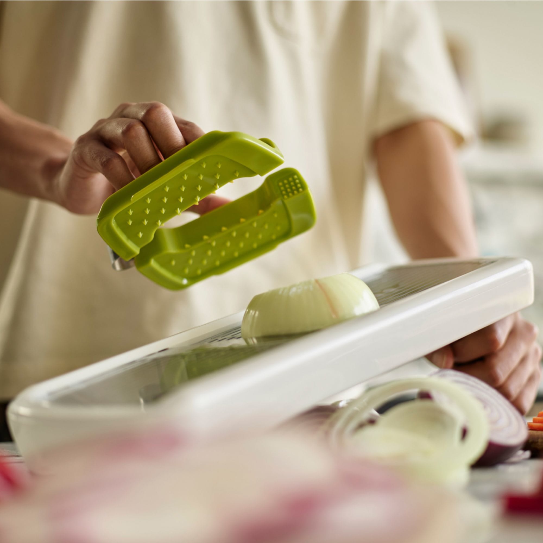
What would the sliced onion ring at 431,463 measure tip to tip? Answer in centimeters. about 7.8 centimeters
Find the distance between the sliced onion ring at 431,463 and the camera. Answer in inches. about 18.2 inches
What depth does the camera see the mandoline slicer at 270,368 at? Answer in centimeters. about 49.0 centimeters
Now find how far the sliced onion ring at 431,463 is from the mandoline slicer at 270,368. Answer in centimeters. about 9.5 centimeters
